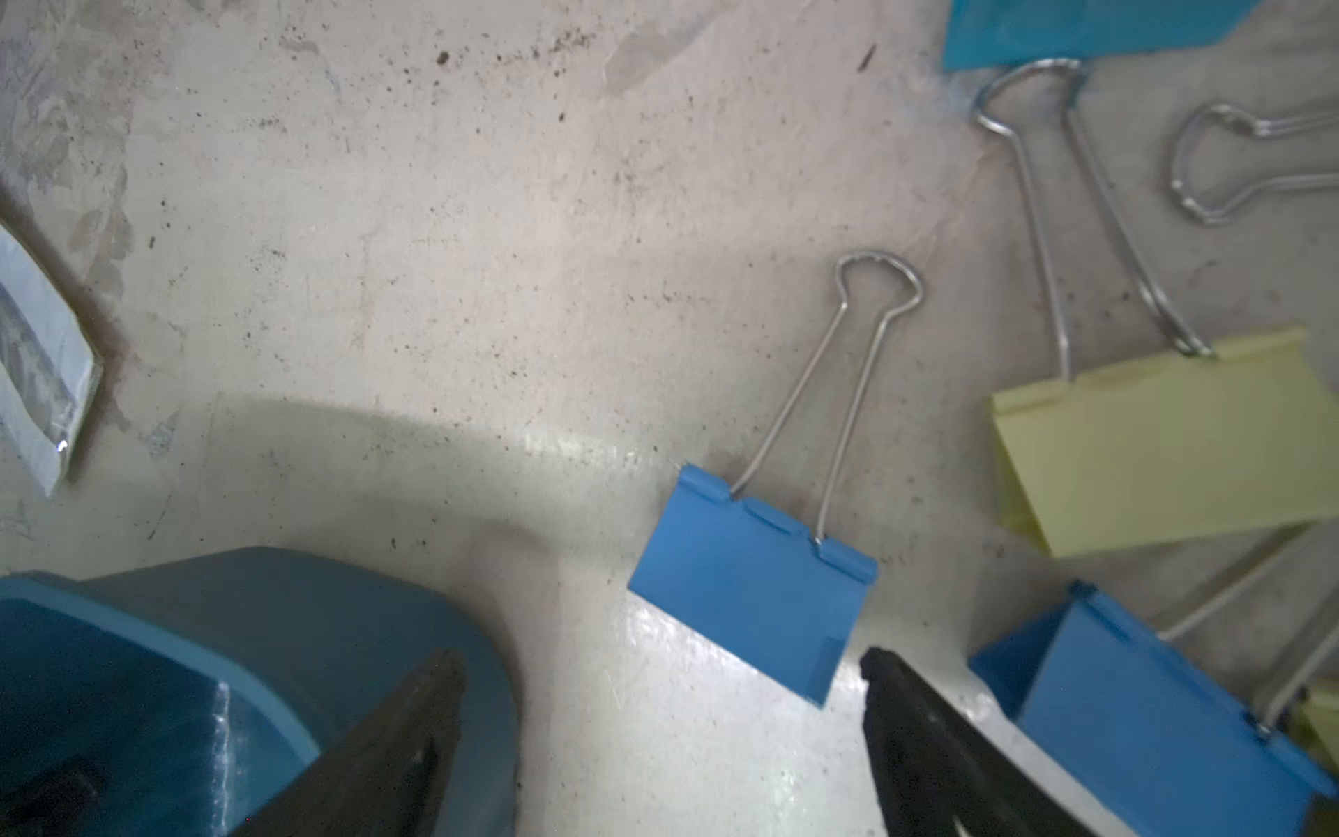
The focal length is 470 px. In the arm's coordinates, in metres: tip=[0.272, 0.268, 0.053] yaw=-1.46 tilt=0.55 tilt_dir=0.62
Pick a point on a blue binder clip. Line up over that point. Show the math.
Blue binder clip: pixel (764, 585)
Going straight down, the gripper lands at: (686, 642)
Error right in the image ≈ 0.019 m
Error up in the image ≈ 0.013 m
Image right, in the arm's axes = (cos(yaw), sin(yaw)) = (cos(-1.46), sin(-1.46)) = (0.111, -0.994)
Image up, in the arm's axes = (-sin(yaw), cos(yaw)) = (0.994, 0.111)
Move = error right × image right + error up × image up = 0.019 × (0.111, -0.994) + 0.013 × (0.994, 0.111) = (0.015, -0.017) m
Goal = tip + move = (0.272, 0.268) + (0.015, -0.017) = (0.287, 0.251) m
Distance to move = √(0.015² + (-0.017)²) = 0.023 m
Lined up already (within 0.02 m)? 0.023 ≥ 0.02, so no
